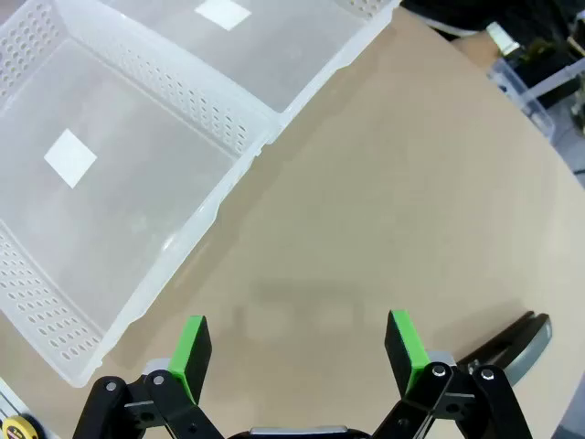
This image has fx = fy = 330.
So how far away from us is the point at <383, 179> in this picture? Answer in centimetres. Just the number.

28.6

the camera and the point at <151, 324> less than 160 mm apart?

no

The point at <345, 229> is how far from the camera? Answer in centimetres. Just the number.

27.4

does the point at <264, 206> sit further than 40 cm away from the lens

no

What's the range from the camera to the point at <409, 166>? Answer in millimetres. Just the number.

292

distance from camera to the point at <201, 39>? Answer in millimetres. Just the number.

279

